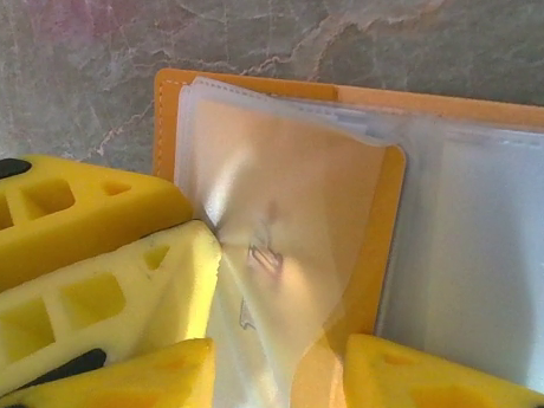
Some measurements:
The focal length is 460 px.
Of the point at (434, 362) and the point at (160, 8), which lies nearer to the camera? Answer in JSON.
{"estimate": "point at (434, 362)"}

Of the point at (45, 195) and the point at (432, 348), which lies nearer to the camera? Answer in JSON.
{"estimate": "point at (432, 348)"}

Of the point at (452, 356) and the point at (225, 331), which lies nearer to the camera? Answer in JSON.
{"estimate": "point at (452, 356)"}

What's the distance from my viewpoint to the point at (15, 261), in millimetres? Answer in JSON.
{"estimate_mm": 94}

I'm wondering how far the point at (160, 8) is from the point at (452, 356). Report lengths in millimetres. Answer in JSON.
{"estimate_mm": 111}

